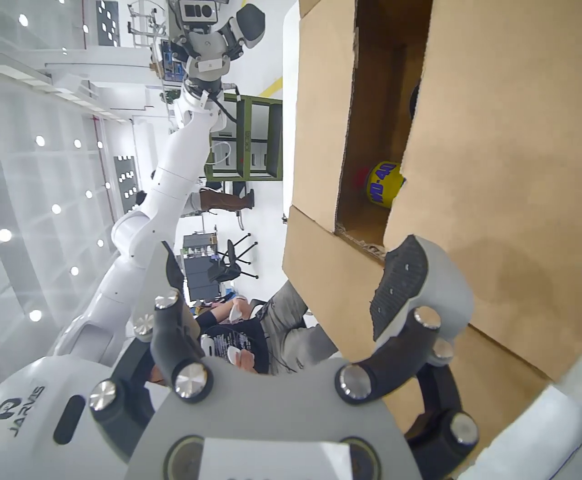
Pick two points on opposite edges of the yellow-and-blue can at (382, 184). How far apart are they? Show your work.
Real size ≈ 6.0 cm
Edges: (373, 203), (394, 162)
Size in pixels = √((394 - 373)² + (203 - 162)²) = 46 px
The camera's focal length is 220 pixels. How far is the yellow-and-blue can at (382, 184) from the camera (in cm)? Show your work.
Distance = focal length × real size / size in pixels = 220 × 6.0 / 46 = 28.7 cm
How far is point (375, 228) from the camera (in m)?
0.255
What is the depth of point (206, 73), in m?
0.341
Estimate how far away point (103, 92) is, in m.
4.888
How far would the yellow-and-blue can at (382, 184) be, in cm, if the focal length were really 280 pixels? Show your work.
Distance = focal length × real size / size in pixels = 280 × 6.0 / 46 = 36.5 cm
